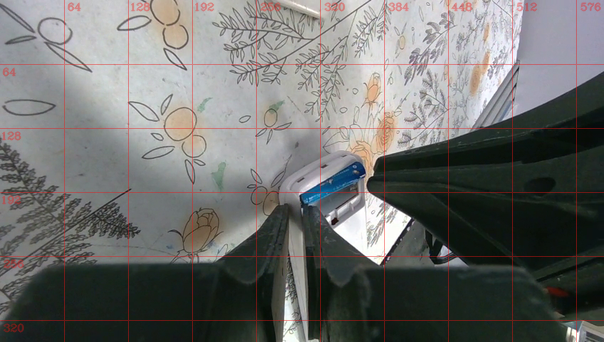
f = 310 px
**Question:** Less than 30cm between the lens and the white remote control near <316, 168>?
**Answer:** yes

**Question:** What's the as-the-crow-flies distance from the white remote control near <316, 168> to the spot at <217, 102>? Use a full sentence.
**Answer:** The 3D distance between the white remote control near <316, 168> and the spot at <217, 102> comes to 6.1cm.

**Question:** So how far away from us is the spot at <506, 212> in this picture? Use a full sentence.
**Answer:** Looking through the camera, the spot at <506, 212> is about 12.3cm away.

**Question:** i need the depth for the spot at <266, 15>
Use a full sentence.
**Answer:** The distance from the camera to the spot at <266, 15> is 12.6cm.

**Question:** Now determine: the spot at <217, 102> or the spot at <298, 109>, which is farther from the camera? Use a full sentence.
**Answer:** Between the spot at <298, 109> and the spot at <217, 102>, the one that lies farther from the camera is the spot at <298, 109>.

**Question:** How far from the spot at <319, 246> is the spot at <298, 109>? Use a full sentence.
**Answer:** The estimated distance from the spot at <319, 246> to the spot at <298, 109> is 8.2cm.

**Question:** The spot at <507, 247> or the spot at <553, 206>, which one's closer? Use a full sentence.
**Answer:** Depth-wise, of the spot at <553, 206> and the spot at <507, 247>, the nearer is the spot at <553, 206>.

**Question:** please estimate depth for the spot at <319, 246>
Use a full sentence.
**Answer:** The z-distance from the camera to the spot at <319, 246> is 9.1cm.

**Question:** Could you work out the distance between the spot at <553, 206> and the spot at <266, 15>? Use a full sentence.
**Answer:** The Euclidean distance from the spot at <553, 206> to the spot at <266, 15> measures 12.9cm.

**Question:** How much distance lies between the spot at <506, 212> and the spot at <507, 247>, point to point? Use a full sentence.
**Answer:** Going straight from the spot at <506, 212> to the spot at <507, 247> covers 1.6cm.

